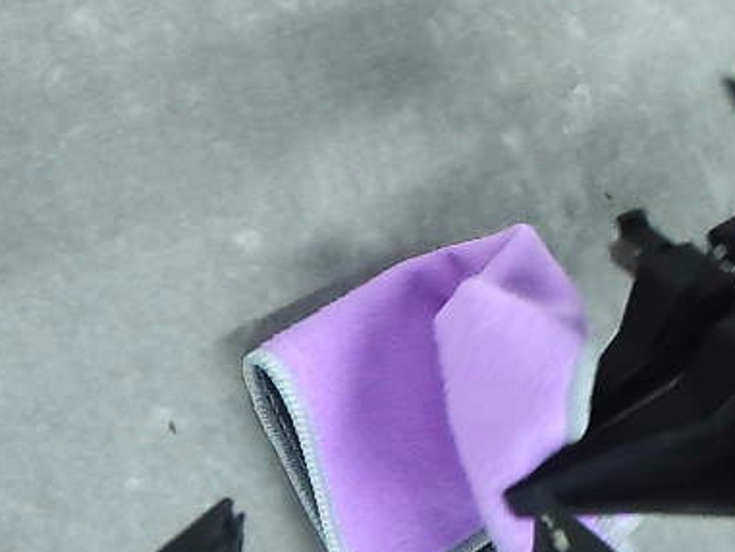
[INFO] depth of the folded cloth at 409,414: 312 millimetres
[INFO] depth of the spot at 367,261: 335 millimetres
[INFO] depth of the spot at 80,491: 275 millimetres
[INFO] depth of the spot at 533,348: 242 millimetres
[INFO] depth of the spot at 390,145: 348 millimetres
[INFO] depth of the spot at 107,114: 300 millimetres
[INFO] the folded cloth at 409,414 to the spot at 107,114 straight line: 146 millimetres
